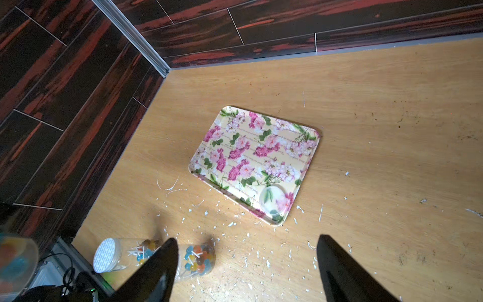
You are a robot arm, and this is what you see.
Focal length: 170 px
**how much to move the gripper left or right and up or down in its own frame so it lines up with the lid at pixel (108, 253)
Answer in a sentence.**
Aligning the claw with the lid at pixel (108, 253) in the tool frame takes 260mm to the left and 217mm down.

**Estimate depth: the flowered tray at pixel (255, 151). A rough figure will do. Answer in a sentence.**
Measured from the camera, the flowered tray is 420mm away.

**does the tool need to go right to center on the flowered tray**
yes

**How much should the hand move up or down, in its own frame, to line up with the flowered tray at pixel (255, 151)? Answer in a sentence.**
The TCP, moving up or down in the tool frame to center on the flowered tray at pixel (255, 151), needs to go 104mm down.

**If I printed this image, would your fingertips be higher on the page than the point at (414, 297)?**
Yes.

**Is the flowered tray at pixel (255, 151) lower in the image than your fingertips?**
No.

